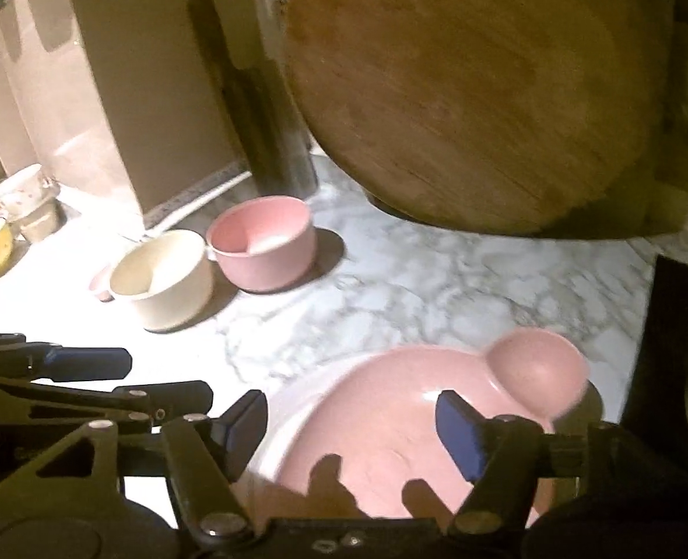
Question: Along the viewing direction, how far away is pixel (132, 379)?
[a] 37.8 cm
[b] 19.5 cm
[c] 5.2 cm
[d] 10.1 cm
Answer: a

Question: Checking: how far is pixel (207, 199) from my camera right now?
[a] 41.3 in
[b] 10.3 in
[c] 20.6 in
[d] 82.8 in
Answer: c

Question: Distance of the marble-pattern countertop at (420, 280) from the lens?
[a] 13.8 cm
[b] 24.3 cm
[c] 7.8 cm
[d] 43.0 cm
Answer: d

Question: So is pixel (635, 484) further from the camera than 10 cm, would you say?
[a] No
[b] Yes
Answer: a

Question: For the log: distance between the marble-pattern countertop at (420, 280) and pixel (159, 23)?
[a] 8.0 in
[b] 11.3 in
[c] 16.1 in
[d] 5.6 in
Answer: c

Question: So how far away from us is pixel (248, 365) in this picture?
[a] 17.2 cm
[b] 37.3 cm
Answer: b

